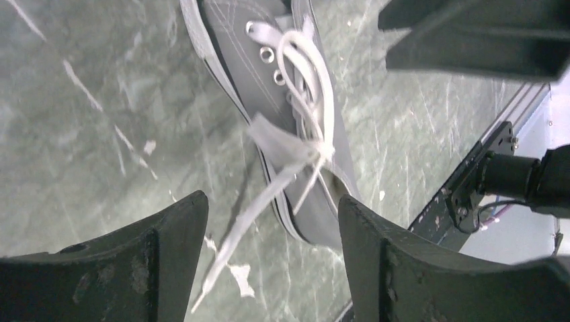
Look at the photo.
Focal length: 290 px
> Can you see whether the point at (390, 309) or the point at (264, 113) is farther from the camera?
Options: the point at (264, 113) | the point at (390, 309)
the point at (264, 113)
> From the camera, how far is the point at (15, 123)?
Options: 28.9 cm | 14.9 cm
14.9 cm
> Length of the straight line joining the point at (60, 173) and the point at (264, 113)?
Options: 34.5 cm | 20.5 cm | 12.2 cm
12.2 cm
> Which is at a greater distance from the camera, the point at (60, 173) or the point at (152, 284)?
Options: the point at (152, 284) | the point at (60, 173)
the point at (60, 173)
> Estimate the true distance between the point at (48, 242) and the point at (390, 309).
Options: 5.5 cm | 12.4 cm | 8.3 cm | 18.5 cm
18.5 cm
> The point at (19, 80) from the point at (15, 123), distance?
2.2 cm.
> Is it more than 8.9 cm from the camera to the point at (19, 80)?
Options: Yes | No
Yes
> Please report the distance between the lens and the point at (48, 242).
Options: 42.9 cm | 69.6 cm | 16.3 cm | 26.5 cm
16.3 cm
